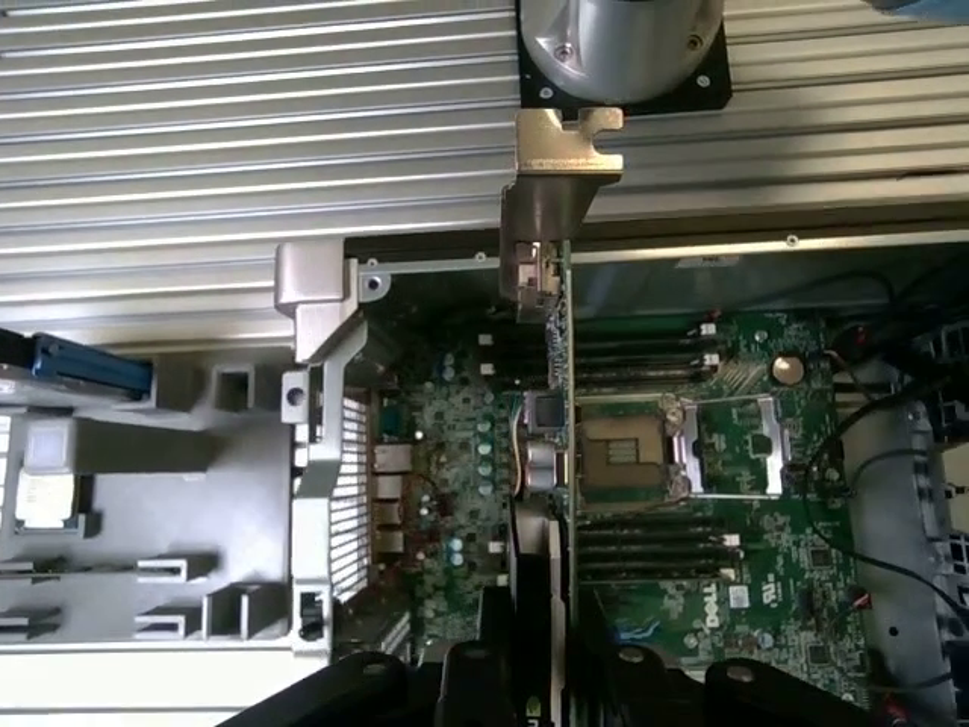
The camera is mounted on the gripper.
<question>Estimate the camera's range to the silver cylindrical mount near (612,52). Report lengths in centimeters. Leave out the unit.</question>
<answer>41.2</answer>
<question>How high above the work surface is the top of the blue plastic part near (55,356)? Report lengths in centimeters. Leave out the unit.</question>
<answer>13.0</answer>
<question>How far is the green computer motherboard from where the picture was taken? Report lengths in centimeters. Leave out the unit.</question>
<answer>34.9</answer>
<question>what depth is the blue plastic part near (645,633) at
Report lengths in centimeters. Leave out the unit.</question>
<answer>37.9</answer>
